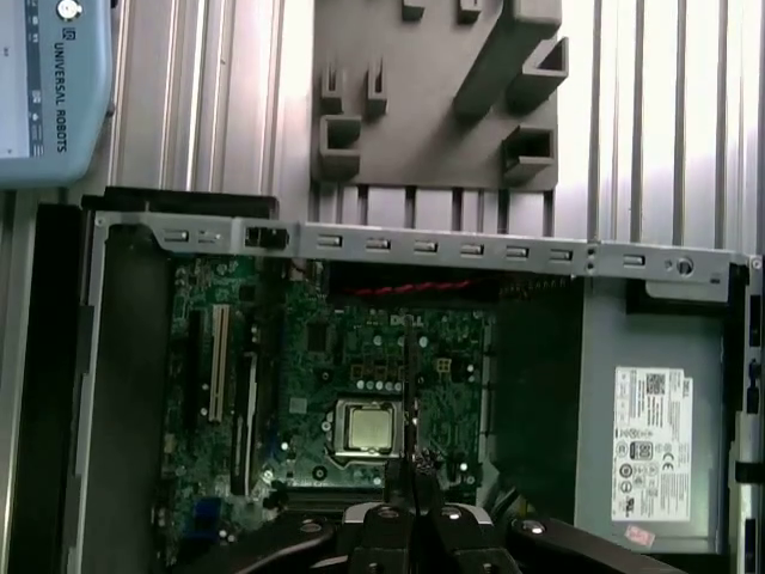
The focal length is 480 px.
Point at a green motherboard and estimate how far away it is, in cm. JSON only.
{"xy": [330, 425], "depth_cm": 36.6}
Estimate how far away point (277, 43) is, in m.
0.390
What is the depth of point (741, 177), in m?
0.418
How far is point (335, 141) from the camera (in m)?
0.369
